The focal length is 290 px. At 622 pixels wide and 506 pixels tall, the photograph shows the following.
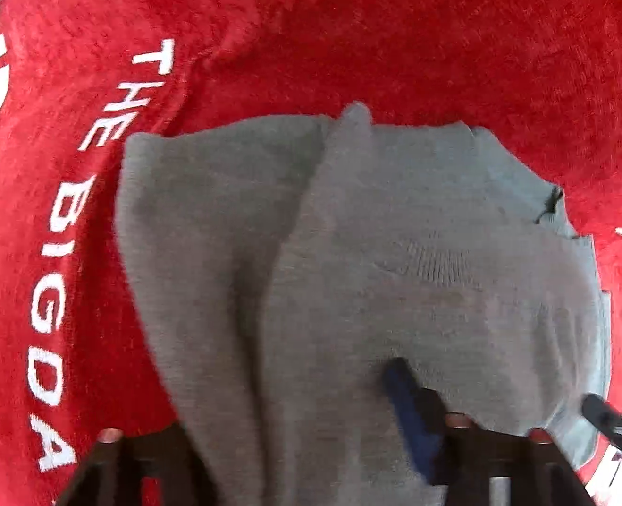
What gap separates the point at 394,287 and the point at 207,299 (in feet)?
0.27

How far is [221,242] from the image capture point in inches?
4.67

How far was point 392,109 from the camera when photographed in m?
0.16

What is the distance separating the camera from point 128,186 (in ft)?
0.36

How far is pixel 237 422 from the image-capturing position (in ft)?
0.29

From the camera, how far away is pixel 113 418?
95 mm

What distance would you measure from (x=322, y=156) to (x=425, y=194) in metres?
0.06

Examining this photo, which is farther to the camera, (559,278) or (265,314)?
(559,278)

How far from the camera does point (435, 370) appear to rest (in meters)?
0.13

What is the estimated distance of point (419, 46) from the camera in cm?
12.4

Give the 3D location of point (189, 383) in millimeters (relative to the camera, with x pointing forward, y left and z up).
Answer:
(89, 43, -44)

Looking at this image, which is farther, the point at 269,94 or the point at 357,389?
the point at 269,94

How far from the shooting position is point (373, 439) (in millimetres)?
104

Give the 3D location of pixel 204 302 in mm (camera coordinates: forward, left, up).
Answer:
(106, 41, -18)

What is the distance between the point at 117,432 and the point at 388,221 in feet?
0.47

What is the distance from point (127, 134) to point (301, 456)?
0.582ft

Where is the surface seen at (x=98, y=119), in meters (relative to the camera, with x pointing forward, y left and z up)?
(0.133, 0.131, 0.088)

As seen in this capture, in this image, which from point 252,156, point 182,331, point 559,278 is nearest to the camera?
point 182,331

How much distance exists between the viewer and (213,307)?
106 millimetres

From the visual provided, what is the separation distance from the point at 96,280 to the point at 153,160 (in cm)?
6.0

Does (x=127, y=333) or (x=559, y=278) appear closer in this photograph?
(x=127, y=333)

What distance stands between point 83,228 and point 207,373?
95 millimetres

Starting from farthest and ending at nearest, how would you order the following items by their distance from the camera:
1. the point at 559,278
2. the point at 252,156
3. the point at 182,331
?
the point at 559,278 > the point at 252,156 > the point at 182,331
